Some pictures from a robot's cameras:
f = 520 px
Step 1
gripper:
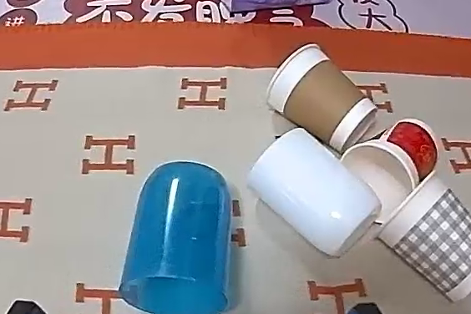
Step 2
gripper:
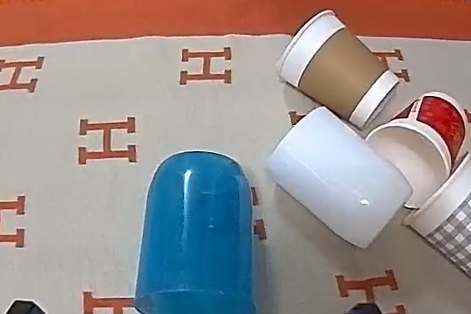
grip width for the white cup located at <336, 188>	0.06 metres
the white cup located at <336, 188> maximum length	0.09 metres
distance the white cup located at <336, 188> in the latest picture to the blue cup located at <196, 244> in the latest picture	0.11 metres
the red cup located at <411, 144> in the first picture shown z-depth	0.40 metres
